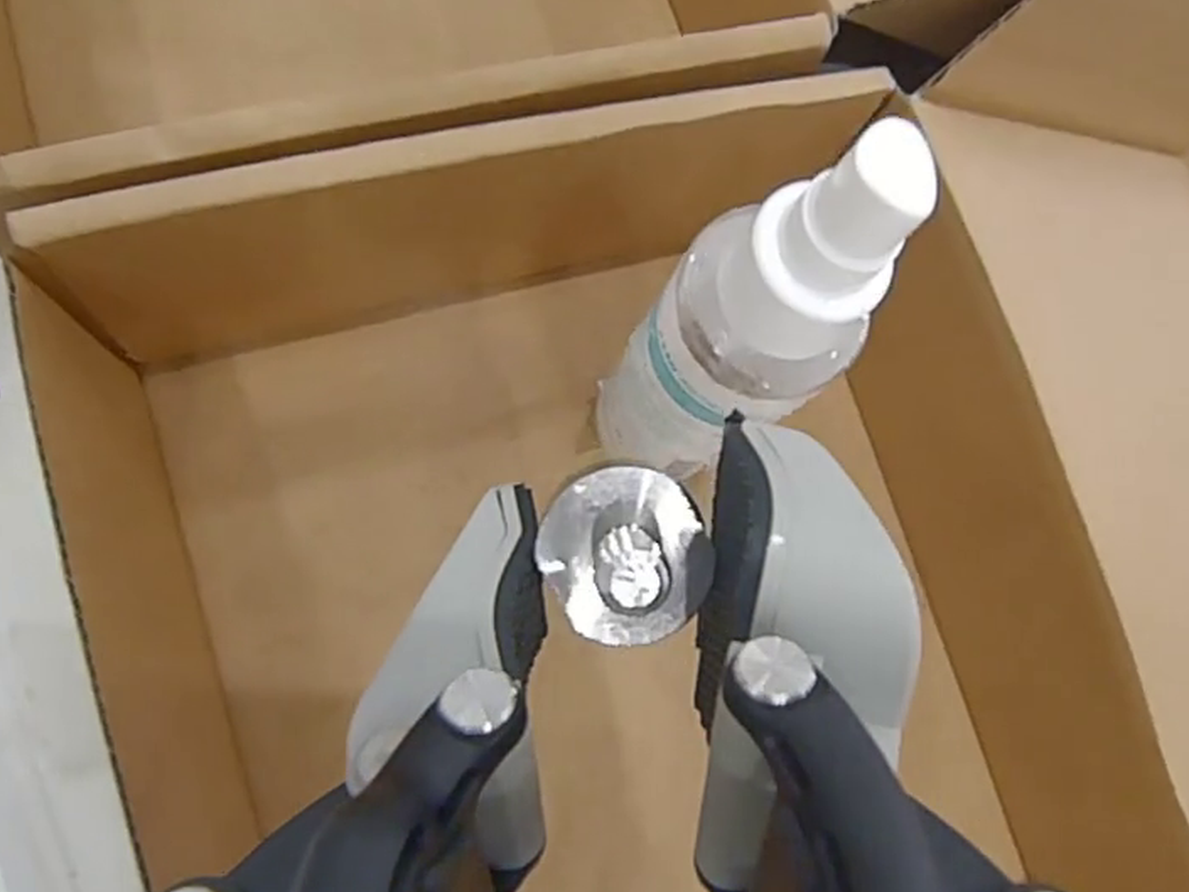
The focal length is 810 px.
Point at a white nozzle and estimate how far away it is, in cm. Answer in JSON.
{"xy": [855, 213], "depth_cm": 11.9}
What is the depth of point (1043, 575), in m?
0.217
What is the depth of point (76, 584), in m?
0.144
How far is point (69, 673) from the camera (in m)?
0.137
